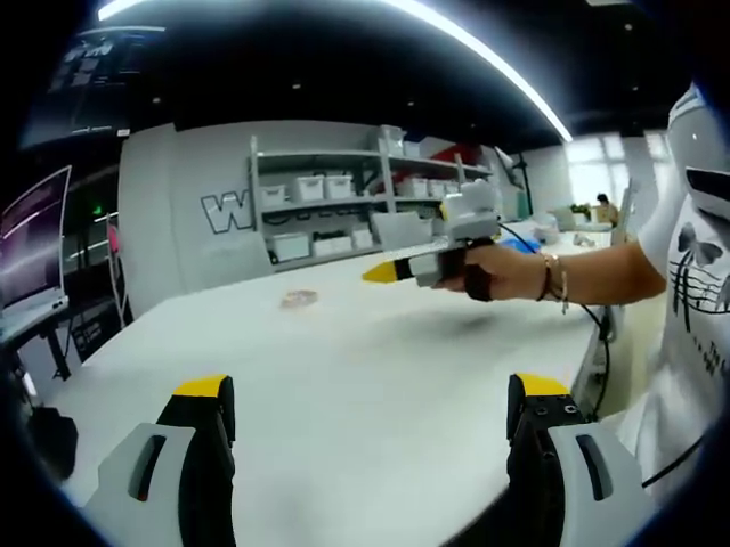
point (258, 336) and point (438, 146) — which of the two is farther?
point (438, 146)

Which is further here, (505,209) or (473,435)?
(505,209)

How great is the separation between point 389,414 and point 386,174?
2873 millimetres

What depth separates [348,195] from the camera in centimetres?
252.7

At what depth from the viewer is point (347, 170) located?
10.219ft

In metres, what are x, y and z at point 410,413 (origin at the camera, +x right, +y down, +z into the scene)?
(0.030, 0.105, 0.159)

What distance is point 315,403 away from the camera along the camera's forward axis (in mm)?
182

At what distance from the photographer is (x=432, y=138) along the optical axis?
158.14 inches

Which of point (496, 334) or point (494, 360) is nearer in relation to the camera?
point (494, 360)

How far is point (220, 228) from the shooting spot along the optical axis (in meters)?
2.393

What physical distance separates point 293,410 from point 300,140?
11.111 ft

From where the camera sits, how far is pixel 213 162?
2.248 metres

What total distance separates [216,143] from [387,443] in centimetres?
332.1

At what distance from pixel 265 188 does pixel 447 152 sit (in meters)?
3.621

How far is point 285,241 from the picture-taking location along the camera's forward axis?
248.4 centimetres

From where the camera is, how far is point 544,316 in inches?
10.31

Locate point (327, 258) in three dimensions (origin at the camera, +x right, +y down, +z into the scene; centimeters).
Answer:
(-45.4, -16.5, 259.9)
